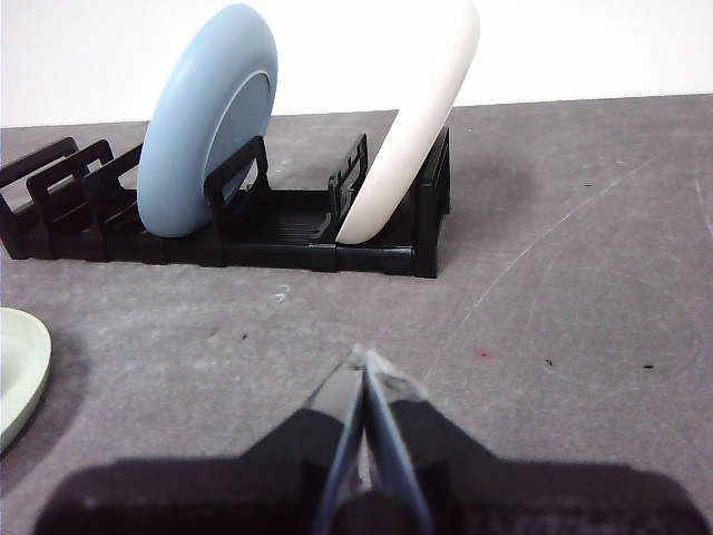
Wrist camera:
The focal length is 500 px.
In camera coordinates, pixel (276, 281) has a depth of 39.6 centimetres.
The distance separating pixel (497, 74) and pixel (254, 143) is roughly 41.2 centimetres.
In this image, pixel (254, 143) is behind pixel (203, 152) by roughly 9.9 centimetres.
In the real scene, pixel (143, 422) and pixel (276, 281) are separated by 14.5 centimetres, point to point.
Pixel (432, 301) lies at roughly 35.5 centimetres from the camera.
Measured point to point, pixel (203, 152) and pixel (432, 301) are 19.4 centimetres apart.
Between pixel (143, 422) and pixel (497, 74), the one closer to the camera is pixel (143, 422).
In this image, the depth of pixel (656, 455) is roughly 23.7 centimetres.
